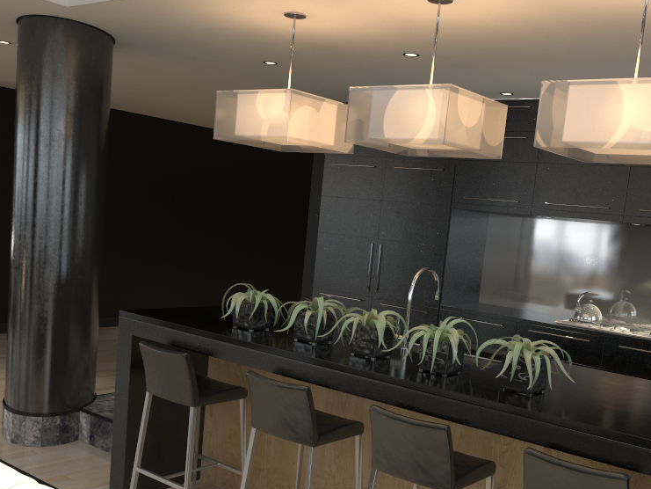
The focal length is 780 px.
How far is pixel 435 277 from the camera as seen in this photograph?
155 inches

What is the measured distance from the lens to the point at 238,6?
4259mm

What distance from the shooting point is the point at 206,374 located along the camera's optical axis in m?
4.68

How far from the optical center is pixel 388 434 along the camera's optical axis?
3.04 meters

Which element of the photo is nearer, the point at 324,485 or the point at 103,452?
the point at 324,485

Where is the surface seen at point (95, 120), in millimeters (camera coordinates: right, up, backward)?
(-1508, 806, -5223)

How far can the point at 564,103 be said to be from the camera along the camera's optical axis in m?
3.05

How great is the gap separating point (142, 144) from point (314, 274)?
3.86 metres

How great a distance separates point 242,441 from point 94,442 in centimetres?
154

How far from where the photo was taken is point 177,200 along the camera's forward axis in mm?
10736

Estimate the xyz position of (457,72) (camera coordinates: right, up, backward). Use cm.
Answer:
(90, 116, -542)

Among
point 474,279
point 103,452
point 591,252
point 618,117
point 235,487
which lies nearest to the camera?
point 618,117

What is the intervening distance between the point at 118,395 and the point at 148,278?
20.6ft

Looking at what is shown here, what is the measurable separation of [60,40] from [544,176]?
3.57 metres

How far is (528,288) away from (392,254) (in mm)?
1236

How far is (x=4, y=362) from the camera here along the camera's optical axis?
743cm

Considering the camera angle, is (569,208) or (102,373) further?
(102,373)

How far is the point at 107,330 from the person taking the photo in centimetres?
975

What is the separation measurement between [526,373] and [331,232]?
14.5ft

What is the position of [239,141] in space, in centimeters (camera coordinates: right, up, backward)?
(-48, 57, -443)

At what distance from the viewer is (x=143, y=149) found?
1023 cm

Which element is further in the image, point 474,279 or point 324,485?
point 474,279

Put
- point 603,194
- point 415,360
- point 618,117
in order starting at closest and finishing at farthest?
point 618,117 < point 415,360 < point 603,194
